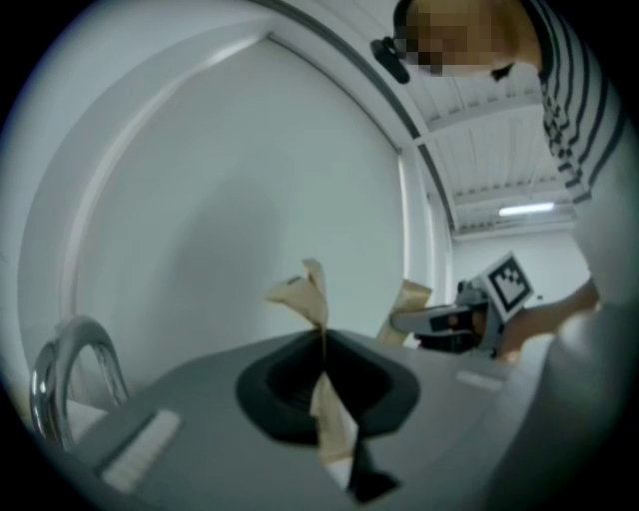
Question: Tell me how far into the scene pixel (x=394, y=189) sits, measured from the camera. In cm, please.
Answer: I'd estimate 109.2 centimeters.

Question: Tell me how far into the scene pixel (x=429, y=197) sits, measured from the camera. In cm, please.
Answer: I'd estimate 183.7 centimeters.

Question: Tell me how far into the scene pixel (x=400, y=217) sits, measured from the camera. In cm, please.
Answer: I'd estimate 109.8 centimeters.

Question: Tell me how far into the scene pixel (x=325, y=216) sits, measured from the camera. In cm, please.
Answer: I'd estimate 54.9 centimeters.

